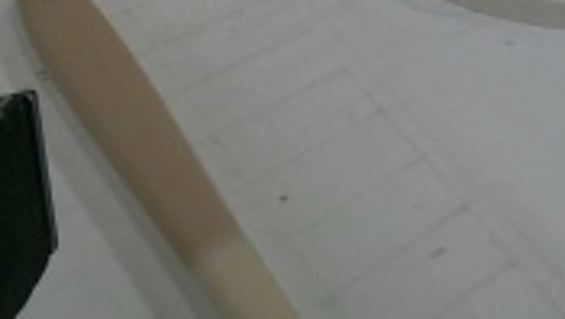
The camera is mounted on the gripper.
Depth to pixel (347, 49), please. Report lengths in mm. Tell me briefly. It's about 227 mm away.
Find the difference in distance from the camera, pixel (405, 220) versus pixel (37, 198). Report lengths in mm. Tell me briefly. Around 107 mm deeper.
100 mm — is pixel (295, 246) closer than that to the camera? no
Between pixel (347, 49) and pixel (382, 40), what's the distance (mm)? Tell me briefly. Best guess: 13 mm.
